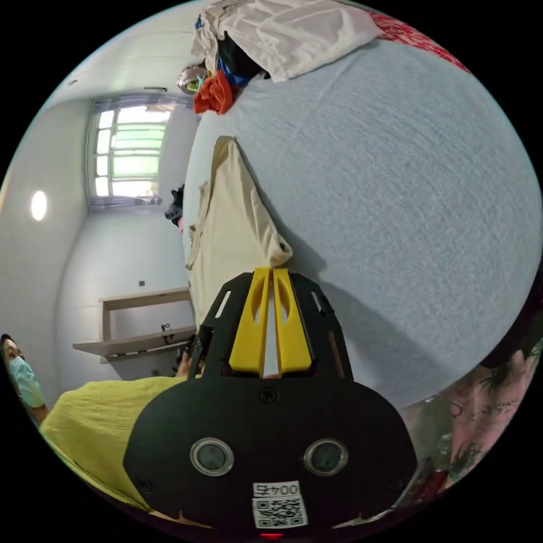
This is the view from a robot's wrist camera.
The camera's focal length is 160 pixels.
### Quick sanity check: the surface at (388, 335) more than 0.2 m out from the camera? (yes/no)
No

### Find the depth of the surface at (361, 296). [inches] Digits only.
5.7

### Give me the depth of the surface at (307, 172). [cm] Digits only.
17.8

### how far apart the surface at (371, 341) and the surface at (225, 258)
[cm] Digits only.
37.0

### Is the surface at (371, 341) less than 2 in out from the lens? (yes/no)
No

